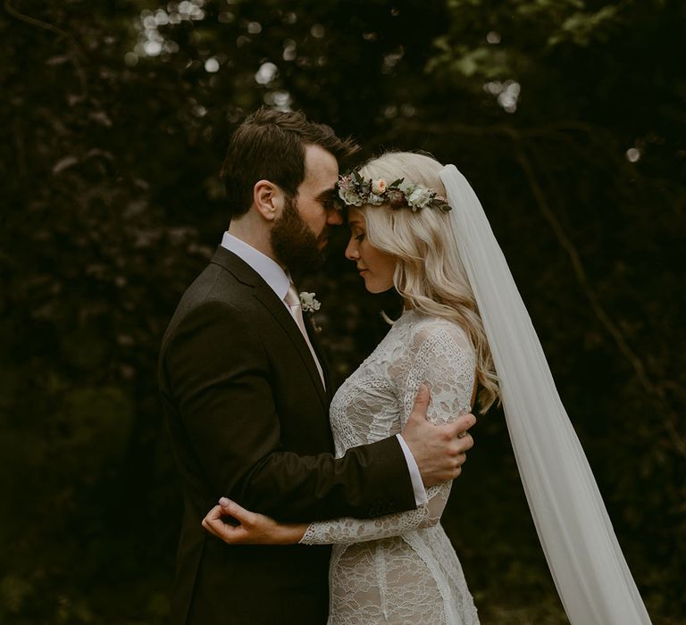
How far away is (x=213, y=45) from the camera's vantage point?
4129mm

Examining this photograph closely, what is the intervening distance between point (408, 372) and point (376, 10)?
2788 millimetres

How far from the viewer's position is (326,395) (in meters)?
2.43

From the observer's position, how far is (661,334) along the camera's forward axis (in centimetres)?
469

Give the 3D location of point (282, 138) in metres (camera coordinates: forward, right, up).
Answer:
(2.44, -0.18, 0.53)

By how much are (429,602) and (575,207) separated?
11.2 ft

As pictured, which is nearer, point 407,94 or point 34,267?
point 34,267

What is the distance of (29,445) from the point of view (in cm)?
493

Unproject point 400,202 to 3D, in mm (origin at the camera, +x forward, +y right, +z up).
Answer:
(2346, 169, 324)

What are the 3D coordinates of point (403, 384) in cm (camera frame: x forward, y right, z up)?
(227, 17, -20)

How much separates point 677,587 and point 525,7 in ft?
11.3

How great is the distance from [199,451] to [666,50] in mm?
3613

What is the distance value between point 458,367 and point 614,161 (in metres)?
3.09

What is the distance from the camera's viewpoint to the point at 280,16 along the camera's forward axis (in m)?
4.21

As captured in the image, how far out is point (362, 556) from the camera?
7.59ft

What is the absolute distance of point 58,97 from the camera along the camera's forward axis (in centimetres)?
368

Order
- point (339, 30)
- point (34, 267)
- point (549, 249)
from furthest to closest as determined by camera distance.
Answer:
point (549, 249), point (339, 30), point (34, 267)

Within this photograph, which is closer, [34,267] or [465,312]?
[465,312]

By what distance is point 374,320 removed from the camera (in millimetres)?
4707

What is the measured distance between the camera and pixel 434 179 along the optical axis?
2422 mm

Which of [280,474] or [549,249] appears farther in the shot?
[549,249]

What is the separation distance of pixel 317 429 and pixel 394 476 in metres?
0.33

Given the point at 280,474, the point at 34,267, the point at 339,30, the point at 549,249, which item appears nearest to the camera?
the point at 280,474
